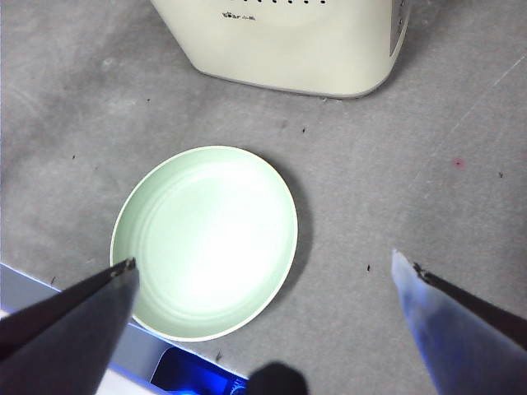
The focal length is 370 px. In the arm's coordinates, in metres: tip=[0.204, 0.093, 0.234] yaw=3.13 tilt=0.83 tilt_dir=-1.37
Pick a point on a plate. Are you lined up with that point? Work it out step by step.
Plate: pixel (206, 238)
Where the gripper would land if lowered vertically: (323, 328)
Offset right in the picture: about -0.117 m
Offset up in the picture: about 0.090 m
Picture right, in the arm's axes = (cos(yaw), sin(yaw)) = (cos(3.13), sin(3.13)) = (-1.000, 0.012)
Picture up, in the arm's axes = (-sin(yaw), cos(yaw)) = (-0.012, -1.000)
Move = offset right * picture right + offset up * picture up = -0.117 * (-1.000, 0.012) + 0.090 * (-0.012, -1.000) = (0.116, -0.091) m
Target = tip + move = (0.204, 0.093) + (0.116, -0.091) = (0.320, 0.002) m
Length of the move = sqrt(0.116^2 + (-0.091)^2) = 0.147 m
Lined up (within 0.02 m)? 0.147 >= 0.02, so no
